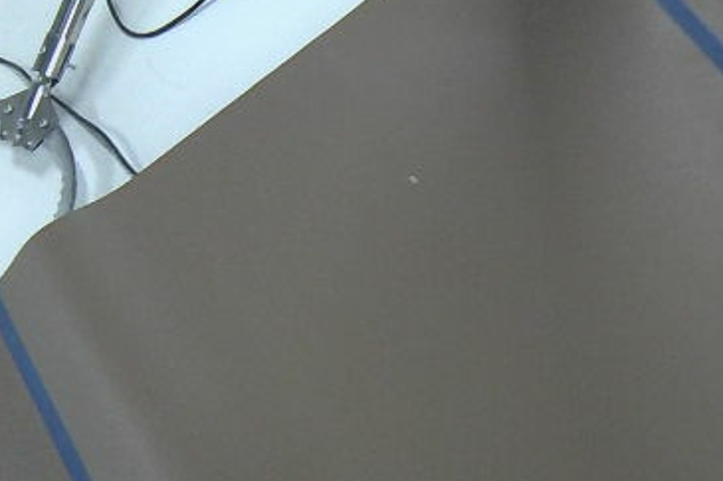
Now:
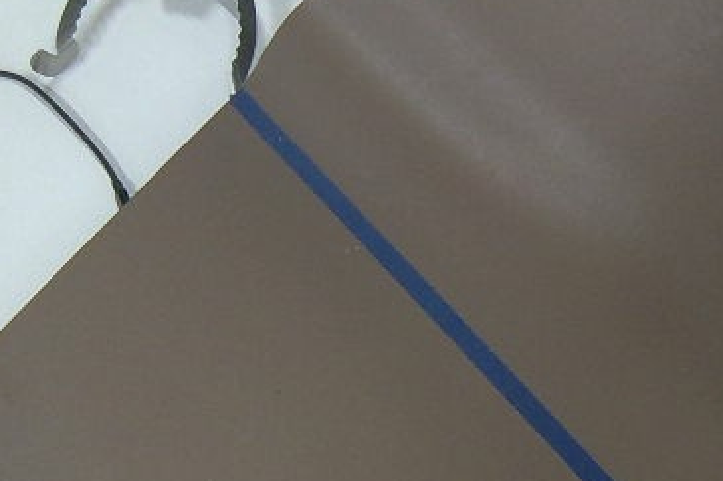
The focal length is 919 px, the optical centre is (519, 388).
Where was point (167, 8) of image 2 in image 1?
[15, 162]
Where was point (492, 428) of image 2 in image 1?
out of view
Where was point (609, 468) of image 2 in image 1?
out of view
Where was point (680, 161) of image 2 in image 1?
[320, 429]
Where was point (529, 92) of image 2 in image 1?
[216, 339]
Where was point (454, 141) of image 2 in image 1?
[148, 371]
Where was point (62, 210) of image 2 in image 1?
out of view
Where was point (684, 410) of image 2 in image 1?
out of view
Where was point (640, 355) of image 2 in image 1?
out of view
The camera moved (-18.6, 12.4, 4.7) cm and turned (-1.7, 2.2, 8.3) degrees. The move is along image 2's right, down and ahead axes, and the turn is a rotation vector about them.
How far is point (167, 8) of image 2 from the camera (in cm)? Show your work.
In image 1: (15, 162)
Lens distortion: small
With the camera's turn undone = (15, 162) rotated by (1.7, -2.2, -8.3) degrees = (-66, 208)
Shift in x = -66 - 167 = -233 px
Pixels from centre = -66 - 519 = -585 px
Depth = (focal length * move right - pixels from centre * move ahead) / shift = (919 * (-18.6) - (-585) * 4.7) / (-233) = (-17093.4 - (-2749.5)) / (-233) = -14343.9 / (-233) = 61.6 cm
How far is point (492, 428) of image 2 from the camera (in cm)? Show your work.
In image 1: out of view, so can't triangulate
Estimated depth ≈ 41.1 cm
